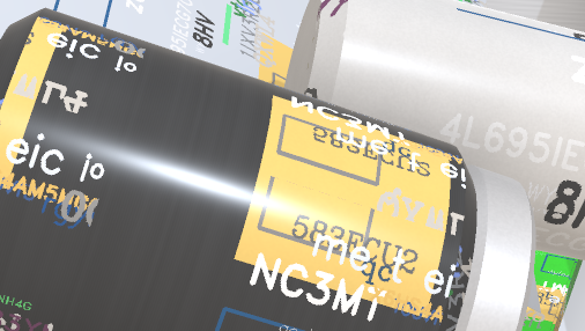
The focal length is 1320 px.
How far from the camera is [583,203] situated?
35.7cm

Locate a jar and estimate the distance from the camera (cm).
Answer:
(575, 126), 35.1 cm

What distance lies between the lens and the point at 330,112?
0.304 meters

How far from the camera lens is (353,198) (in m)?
0.285

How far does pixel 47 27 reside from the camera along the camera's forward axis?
290 mm

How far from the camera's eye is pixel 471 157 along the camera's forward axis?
0.350 meters

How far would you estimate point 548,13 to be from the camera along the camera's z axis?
2.313 ft

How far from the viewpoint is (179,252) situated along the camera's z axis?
274 mm
